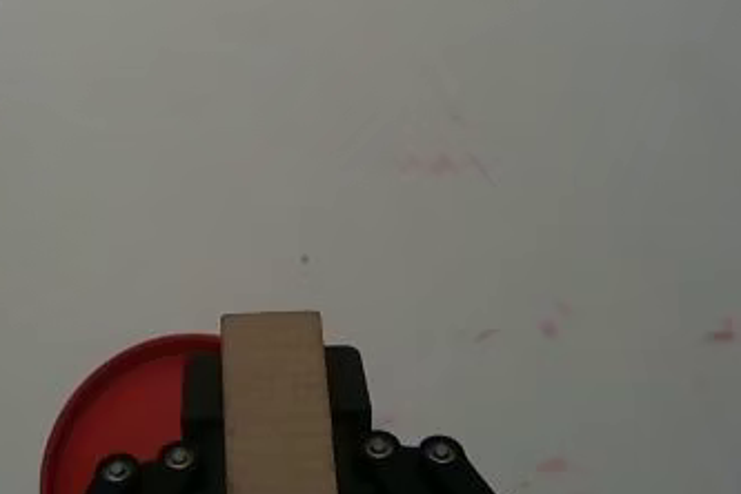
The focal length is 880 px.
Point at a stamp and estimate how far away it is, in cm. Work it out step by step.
Position in the image: (279, 432)
Edge pixels: (226, 436), (333, 432)
Size in pixels = √((333 - 226)² + (436 - 432)²) = 107 px
Physical size ≈ 1.7 cm
Distance = focal length · physical size / size in pixels = 880 · 1.7 / 107 = 14.0 cm
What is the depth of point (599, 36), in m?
0.27
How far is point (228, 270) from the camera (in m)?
0.23
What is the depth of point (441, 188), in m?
0.25
